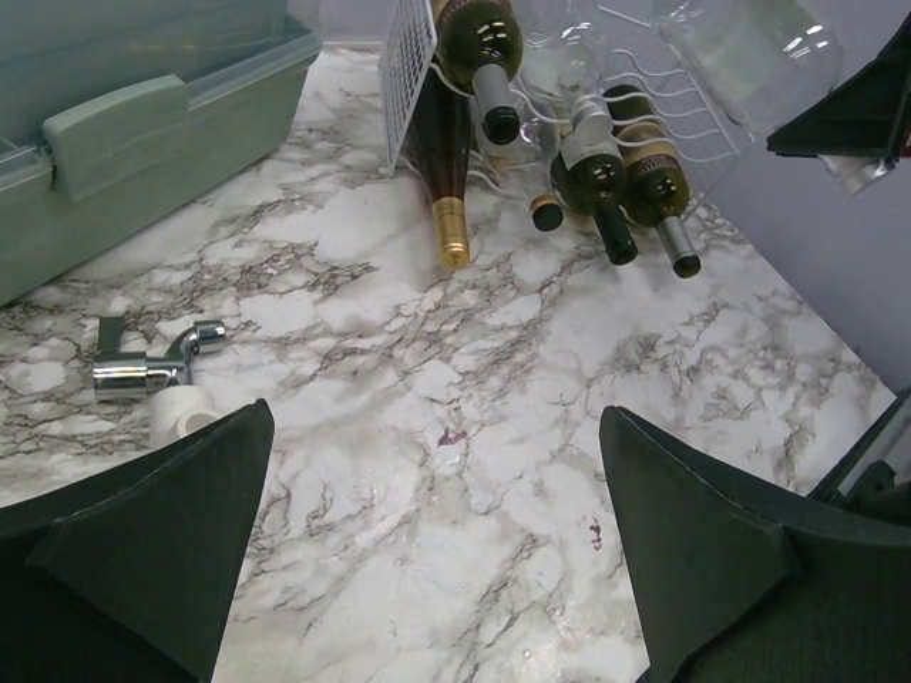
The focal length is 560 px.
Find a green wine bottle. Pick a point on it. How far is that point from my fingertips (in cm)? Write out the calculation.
Where the fingertips would meet: at (434, 419), depth: about 14.9 cm
Green wine bottle: at (478, 50), depth: about 45.9 cm
Ahead = object depth - fingertip depth = 45.9 - 14.9 = 31.0 cm
Right of the fingertips: about 2.2 cm
Down from the fingertips: about -26.6 cm
Distance = sqrt(ahead^2 + right^2 + down^2) = sqrt(31.0^2 + 2.2^2 + (-26.6)^2) = 40.9 cm
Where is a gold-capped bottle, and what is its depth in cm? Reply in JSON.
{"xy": [437, 143], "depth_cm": 54.2}
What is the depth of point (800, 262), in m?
0.781
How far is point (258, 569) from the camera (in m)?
0.332
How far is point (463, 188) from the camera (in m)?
0.531
